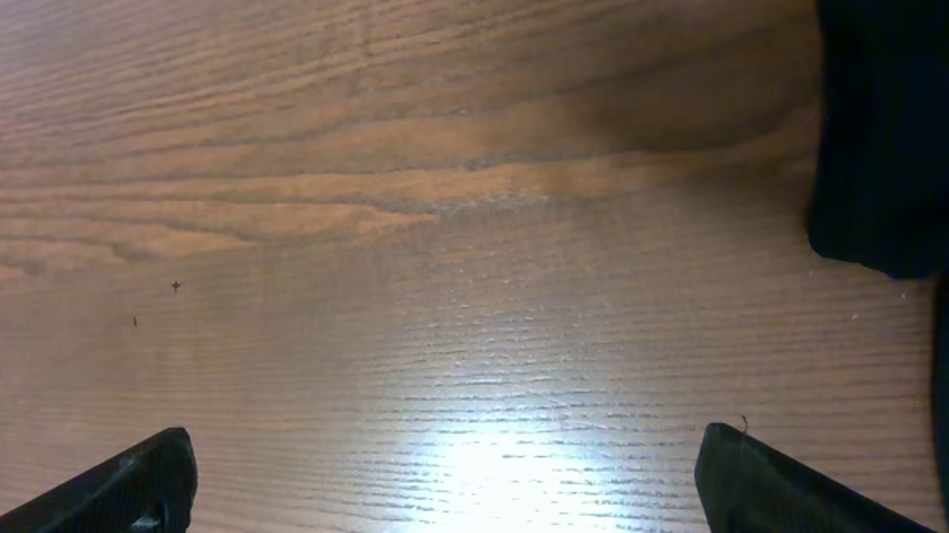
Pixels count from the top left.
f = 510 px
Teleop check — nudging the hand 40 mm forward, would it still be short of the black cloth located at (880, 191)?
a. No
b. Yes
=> b. Yes
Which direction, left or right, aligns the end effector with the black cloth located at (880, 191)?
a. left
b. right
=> b. right
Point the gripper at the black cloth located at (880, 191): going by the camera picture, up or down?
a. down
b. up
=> b. up
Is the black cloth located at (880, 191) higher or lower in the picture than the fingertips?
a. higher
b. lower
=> a. higher
